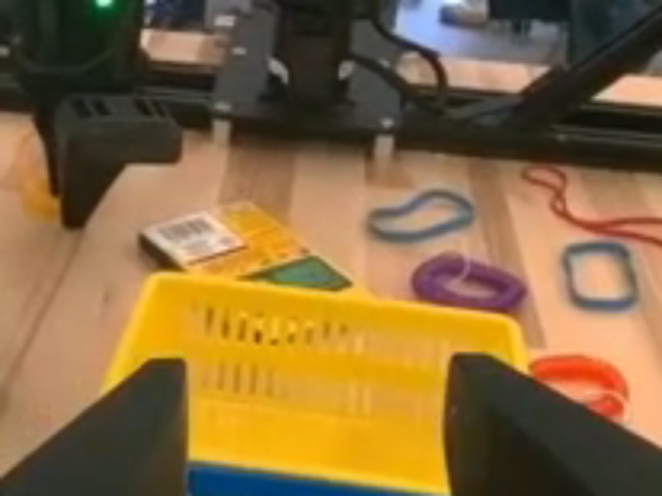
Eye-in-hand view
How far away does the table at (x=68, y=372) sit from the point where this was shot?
~46.0 centimetres

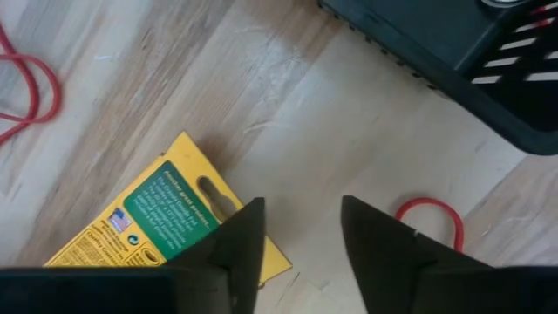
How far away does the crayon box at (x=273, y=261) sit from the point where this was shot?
~12.3 centimetres

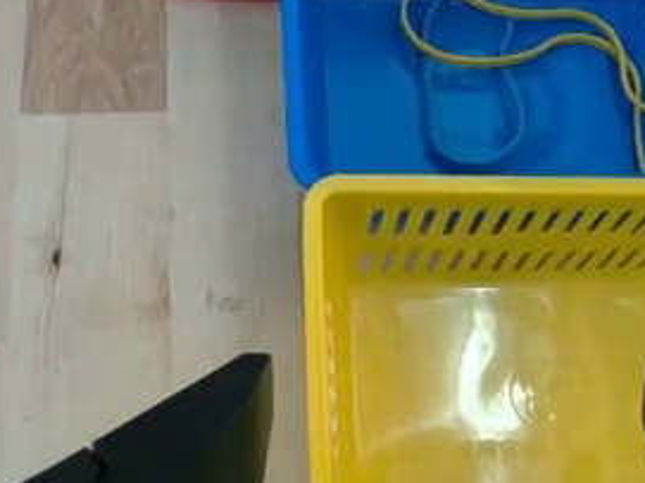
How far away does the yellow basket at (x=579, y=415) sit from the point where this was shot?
~23.5 centimetres

